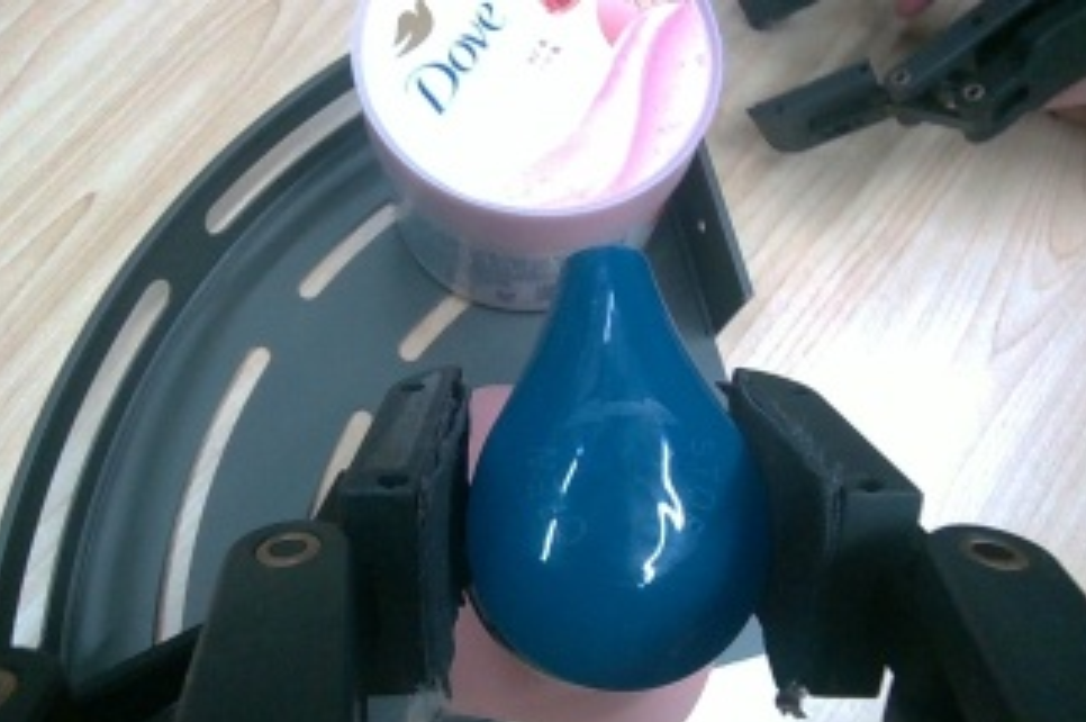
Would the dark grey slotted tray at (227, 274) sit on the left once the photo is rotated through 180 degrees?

no

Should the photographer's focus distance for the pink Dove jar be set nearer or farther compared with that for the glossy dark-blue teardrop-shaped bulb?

farther

